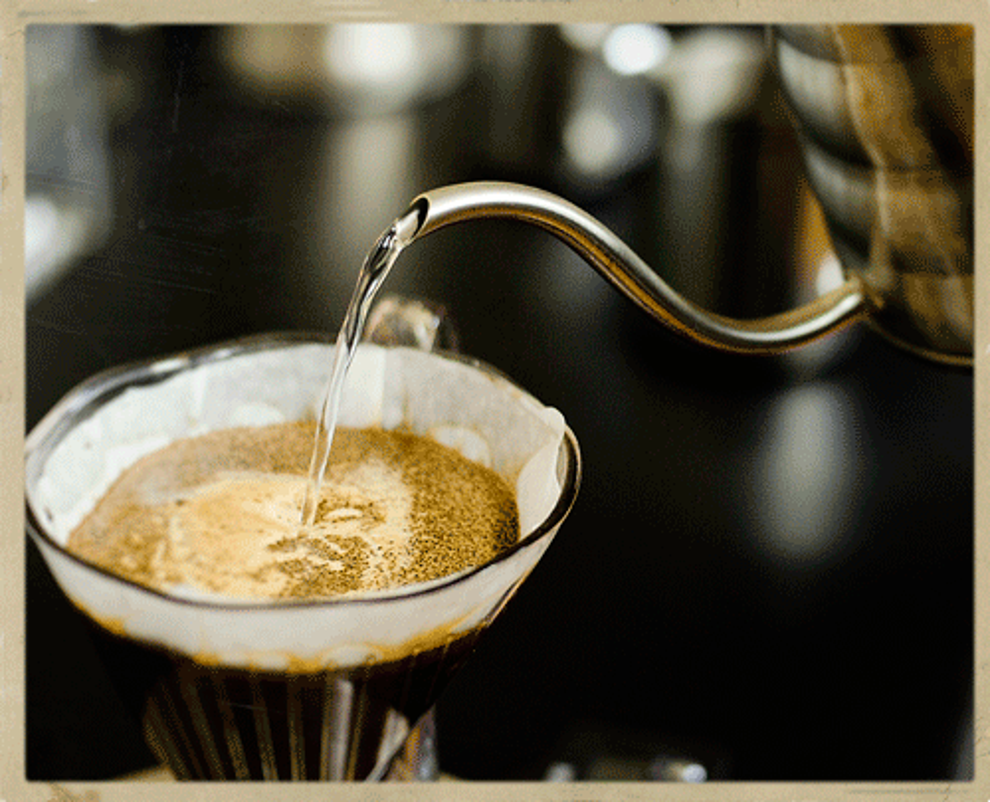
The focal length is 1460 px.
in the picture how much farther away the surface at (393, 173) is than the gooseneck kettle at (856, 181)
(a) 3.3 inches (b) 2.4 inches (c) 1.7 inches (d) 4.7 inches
a
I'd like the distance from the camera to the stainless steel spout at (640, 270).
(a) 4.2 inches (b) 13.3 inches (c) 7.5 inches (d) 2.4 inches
b
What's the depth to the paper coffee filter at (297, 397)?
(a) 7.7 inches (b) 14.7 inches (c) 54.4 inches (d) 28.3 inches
b
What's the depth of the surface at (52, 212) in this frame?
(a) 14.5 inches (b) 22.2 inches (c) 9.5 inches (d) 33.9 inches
a
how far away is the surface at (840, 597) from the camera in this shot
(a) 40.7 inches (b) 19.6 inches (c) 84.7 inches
b
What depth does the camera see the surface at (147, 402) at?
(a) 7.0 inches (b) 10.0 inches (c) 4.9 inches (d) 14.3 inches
d
